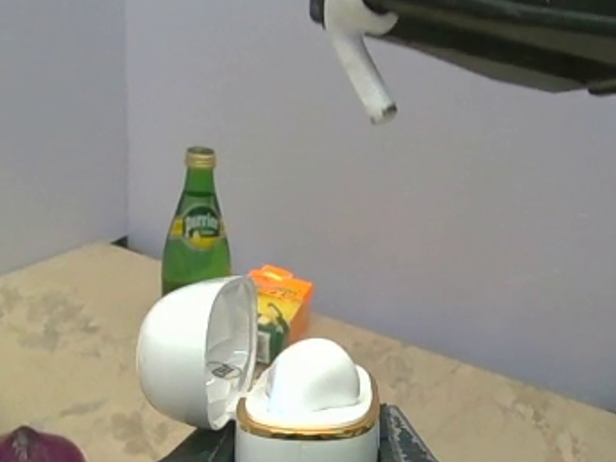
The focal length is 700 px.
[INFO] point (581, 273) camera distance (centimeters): 67.9
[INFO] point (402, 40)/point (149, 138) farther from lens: point (149, 138)
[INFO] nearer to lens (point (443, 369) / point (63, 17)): point (443, 369)
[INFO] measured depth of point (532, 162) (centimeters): 67.8
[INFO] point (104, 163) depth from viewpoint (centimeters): 90.9
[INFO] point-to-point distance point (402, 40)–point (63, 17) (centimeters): 73.5
